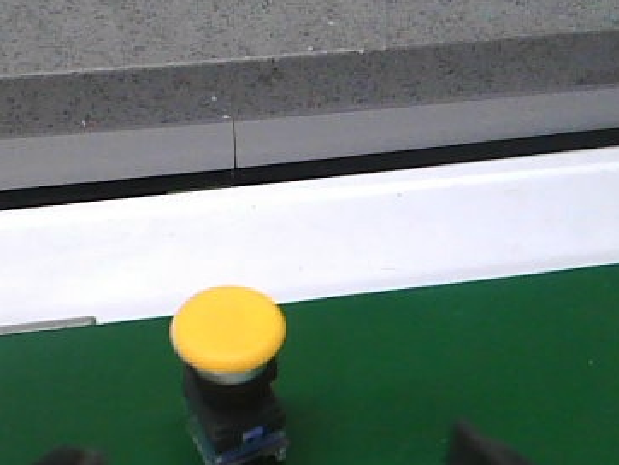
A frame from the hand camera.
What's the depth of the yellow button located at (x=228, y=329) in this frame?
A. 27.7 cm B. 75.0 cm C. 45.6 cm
A
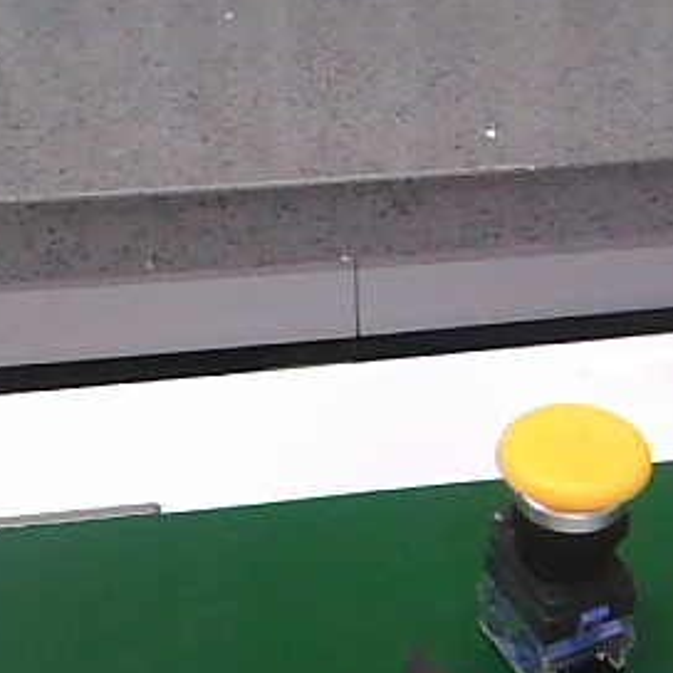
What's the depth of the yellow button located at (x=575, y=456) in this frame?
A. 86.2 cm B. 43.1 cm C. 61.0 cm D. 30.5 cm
D
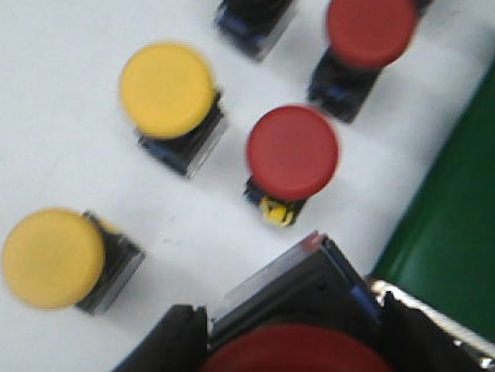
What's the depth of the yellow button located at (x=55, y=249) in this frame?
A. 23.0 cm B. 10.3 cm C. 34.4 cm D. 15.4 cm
A
